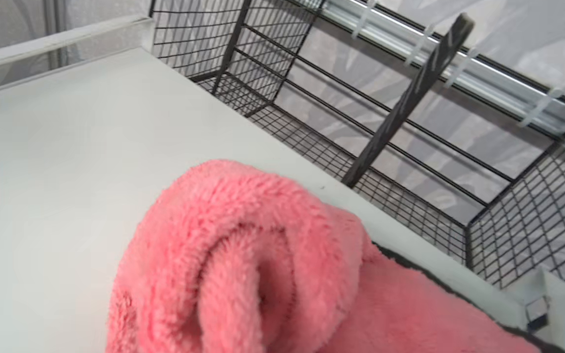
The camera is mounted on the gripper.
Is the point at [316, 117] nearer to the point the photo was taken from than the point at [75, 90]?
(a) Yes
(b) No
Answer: b
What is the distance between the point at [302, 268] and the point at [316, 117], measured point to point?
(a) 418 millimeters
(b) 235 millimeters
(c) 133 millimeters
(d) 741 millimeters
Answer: a
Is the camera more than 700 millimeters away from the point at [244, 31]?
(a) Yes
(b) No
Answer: b
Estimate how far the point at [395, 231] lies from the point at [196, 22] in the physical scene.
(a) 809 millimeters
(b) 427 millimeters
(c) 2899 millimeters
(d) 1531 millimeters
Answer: b
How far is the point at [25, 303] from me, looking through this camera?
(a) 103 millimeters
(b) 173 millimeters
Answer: a
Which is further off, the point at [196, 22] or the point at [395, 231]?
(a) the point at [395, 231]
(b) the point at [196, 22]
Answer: b
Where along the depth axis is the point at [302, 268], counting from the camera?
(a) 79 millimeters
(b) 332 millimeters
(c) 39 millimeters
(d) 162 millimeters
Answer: a
